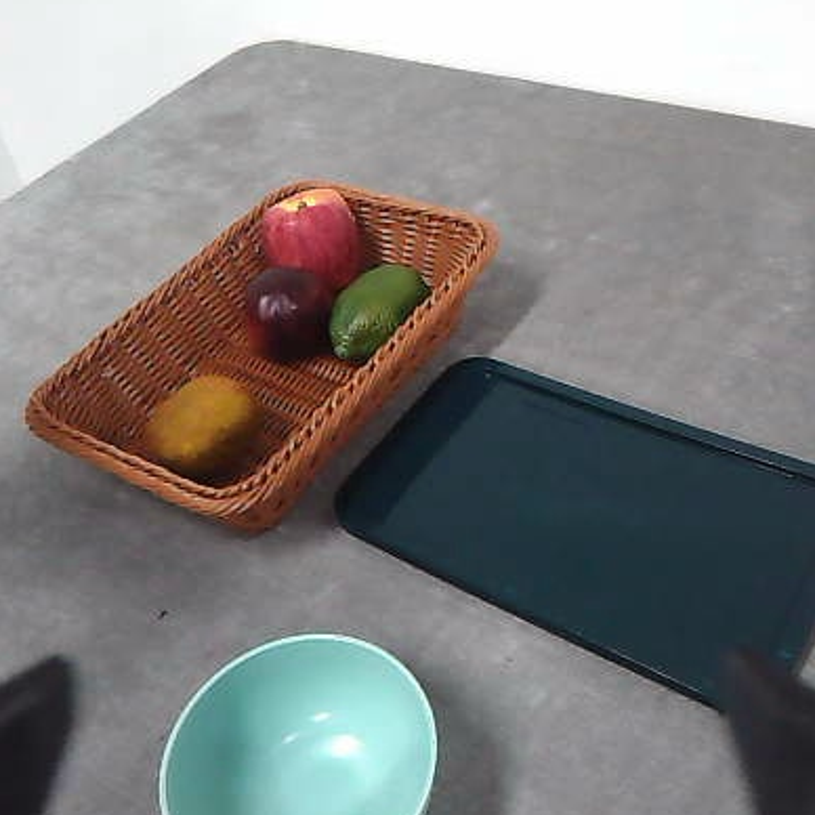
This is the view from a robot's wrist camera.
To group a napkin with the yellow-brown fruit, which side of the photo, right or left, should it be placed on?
Left.
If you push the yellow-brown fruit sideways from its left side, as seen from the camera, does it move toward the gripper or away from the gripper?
Toward the gripper.
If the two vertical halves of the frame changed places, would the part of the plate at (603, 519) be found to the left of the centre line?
Yes.
